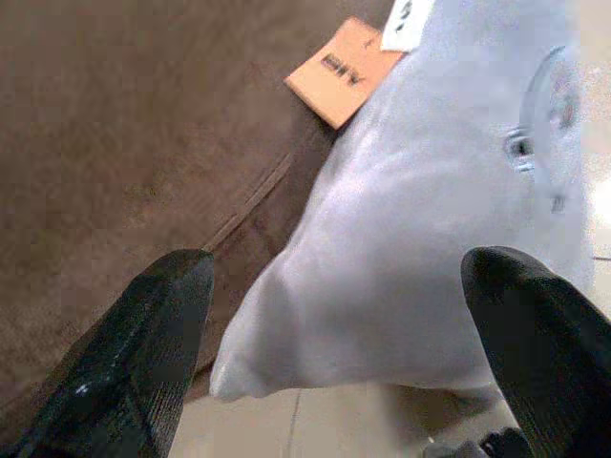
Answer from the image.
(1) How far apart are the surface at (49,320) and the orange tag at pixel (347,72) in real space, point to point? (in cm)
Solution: 19.5 cm.
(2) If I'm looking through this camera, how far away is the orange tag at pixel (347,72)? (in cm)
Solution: 18.8 cm.
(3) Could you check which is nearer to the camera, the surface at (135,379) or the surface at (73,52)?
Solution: The surface at (135,379).
